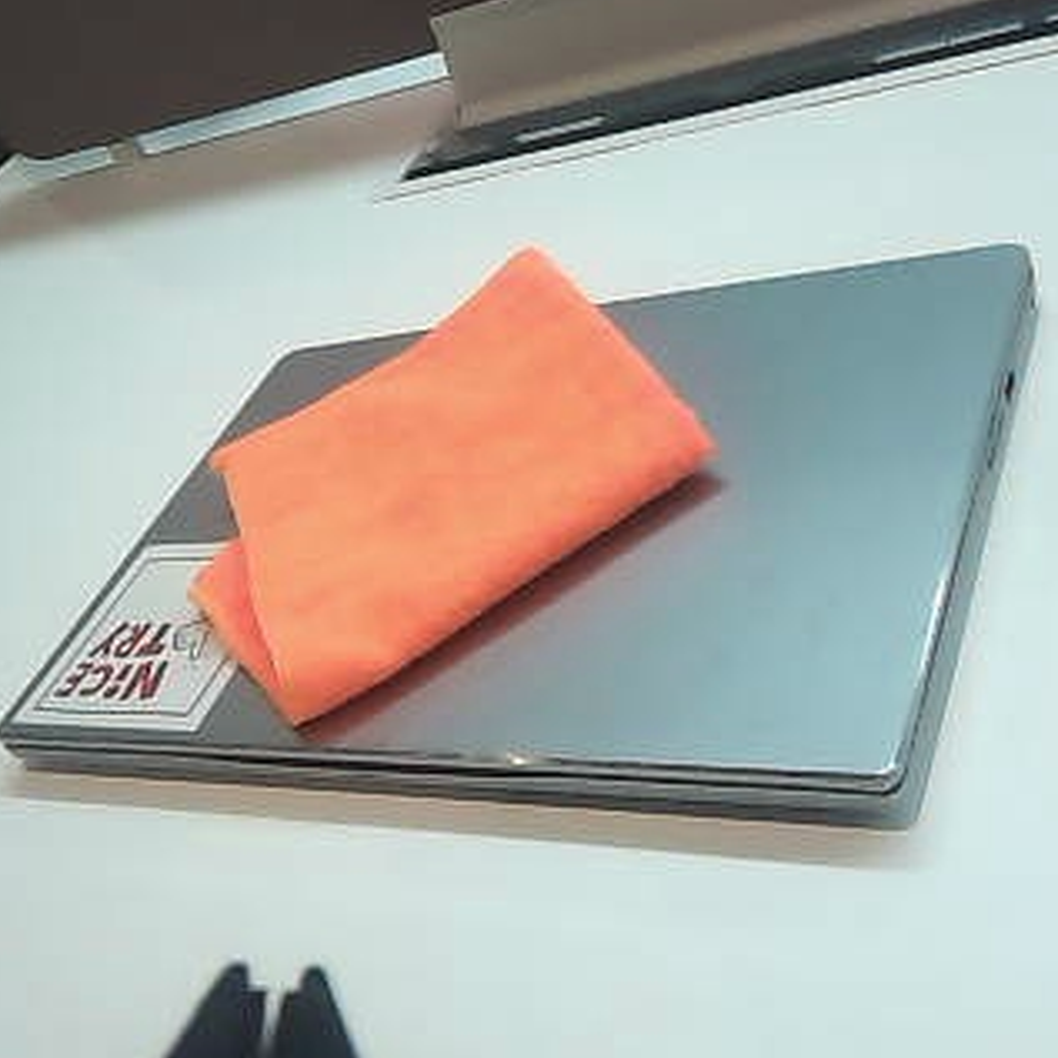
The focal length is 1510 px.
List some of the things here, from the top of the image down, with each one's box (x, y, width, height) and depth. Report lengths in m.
- gray laptop: [0, 247, 1035, 577], 0.409 m
- orange cloth: [190, 250, 521, 474], 0.509 m

